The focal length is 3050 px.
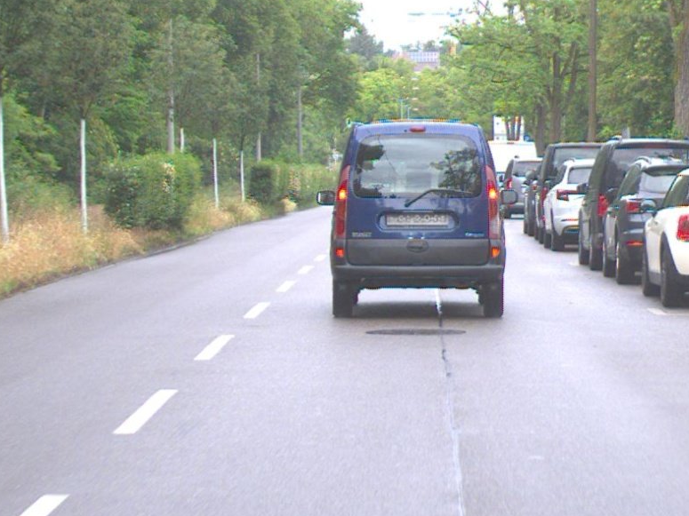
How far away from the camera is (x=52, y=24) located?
4107 cm

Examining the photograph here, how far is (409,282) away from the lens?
2771cm

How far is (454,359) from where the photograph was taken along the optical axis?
22.3 meters

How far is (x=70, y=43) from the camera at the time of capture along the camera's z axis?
1618 inches

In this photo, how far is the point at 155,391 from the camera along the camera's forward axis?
63.9 ft

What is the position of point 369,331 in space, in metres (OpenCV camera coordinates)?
(0.21, 0.61, 25.64)

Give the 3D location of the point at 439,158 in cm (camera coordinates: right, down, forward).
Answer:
(86, -89, 2734)

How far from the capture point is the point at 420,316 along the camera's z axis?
28138 millimetres

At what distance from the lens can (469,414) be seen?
1805 cm

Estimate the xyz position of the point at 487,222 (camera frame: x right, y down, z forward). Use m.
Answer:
(1.29, -0.32, 27.35)

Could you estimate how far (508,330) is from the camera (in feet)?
84.9

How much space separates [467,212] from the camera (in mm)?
27168
